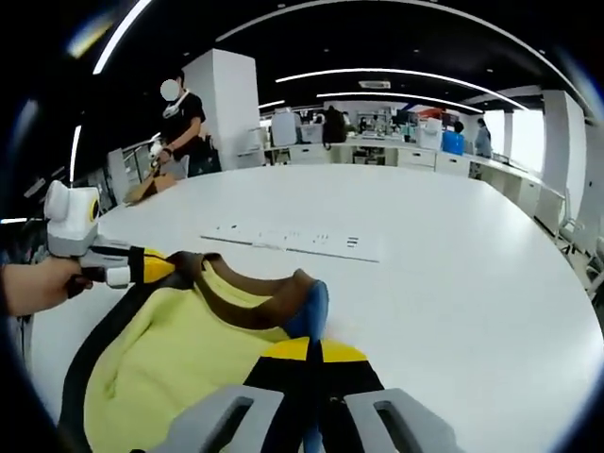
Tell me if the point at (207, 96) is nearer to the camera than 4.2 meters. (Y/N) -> Y
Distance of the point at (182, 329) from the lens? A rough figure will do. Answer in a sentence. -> The camera is separated from the point at (182, 329) by 15 centimeters.
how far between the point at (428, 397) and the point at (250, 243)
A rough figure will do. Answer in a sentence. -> The actual distance between the point at (428, 397) and the point at (250, 243) is close to 28 centimeters.
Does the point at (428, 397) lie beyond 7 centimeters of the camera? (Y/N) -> Y
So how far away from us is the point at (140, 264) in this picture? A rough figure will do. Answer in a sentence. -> The point at (140, 264) lies at roughly 17 centimeters from the camera.
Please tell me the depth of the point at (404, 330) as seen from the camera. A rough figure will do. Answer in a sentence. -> In camera coordinates, the point at (404, 330) has a depth of 14 centimeters.
